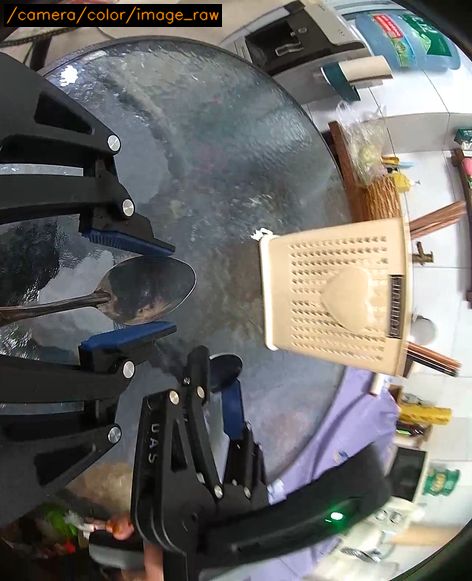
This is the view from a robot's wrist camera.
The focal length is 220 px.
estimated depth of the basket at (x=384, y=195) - 578 mm
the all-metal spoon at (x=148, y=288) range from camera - 115 mm
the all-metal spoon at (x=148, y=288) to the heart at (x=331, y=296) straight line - 156 mm
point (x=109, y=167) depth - 70 mm
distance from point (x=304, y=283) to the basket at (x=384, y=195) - 672 mm
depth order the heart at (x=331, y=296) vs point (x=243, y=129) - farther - point (x=243, y=129)
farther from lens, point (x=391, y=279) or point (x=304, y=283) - point (x=304, y=283)
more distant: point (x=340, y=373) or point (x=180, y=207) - point (x=340, y=373)
